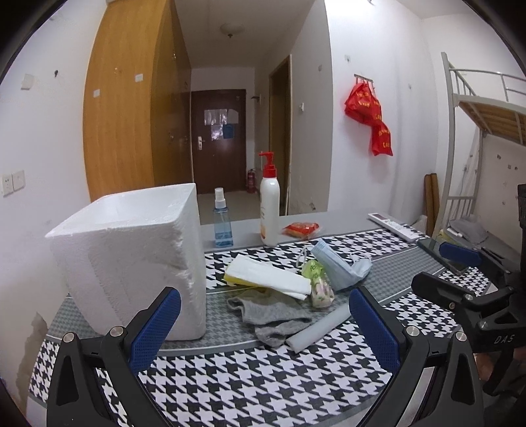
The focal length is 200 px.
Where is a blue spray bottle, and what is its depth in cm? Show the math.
Location: (222, 220)
Edge pixels: (217, 187), (224, 247)
Size in the image = √((224 - 217)² + (247 - 187)²) = 60 px
Physical size ≈ 13.1 cm
Distance = focal length · physical size / size in the image = 200 · 13.1 / 60 = 43.7 cm
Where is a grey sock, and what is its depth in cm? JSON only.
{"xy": [273, 315], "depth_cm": 24.1}
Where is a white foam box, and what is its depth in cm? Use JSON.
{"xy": [131, 256], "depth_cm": 16.3}
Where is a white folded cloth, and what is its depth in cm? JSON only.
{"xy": [266, 277], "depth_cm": 26.6}
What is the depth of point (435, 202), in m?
1.722
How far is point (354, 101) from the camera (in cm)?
113.0
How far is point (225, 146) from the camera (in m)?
3.568
